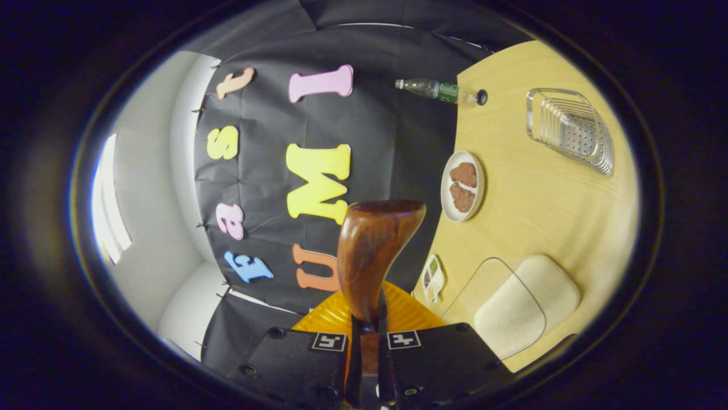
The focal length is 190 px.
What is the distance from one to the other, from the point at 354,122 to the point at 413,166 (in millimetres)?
291

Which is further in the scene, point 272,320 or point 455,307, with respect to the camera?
point 272,320

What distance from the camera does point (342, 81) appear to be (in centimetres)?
53.1

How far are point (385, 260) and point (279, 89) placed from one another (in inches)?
34.38

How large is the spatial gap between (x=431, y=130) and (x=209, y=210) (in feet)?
4.214

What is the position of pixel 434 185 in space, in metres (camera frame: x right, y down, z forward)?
(0.268, -0.101, 0.674)

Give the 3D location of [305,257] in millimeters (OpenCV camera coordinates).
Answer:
(-296, 272, 841)

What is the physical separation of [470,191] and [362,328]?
1.607 feet

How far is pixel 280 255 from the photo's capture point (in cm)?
84.7

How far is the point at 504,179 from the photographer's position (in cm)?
31.8

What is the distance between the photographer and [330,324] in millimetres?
82

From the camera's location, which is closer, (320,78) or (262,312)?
(320,78)

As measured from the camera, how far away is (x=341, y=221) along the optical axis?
786 millimetres

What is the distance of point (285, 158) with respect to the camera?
715 mm

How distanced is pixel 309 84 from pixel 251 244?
92.6cm

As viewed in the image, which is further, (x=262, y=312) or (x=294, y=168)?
(x=262, y=312)

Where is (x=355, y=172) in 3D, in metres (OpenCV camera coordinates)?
(-0.039, -0.157, 0.695)

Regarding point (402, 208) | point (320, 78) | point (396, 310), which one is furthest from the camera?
point (320, 78)

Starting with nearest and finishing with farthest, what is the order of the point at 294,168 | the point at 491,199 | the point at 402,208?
the point at 402,208 → the point at 491,199 → the point at 294,168

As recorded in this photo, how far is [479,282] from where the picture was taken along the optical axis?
1.104 ft

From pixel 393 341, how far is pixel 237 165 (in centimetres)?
99.4

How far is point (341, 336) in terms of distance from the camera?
66 millimetres

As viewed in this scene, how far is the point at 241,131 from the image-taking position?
2.199 ft
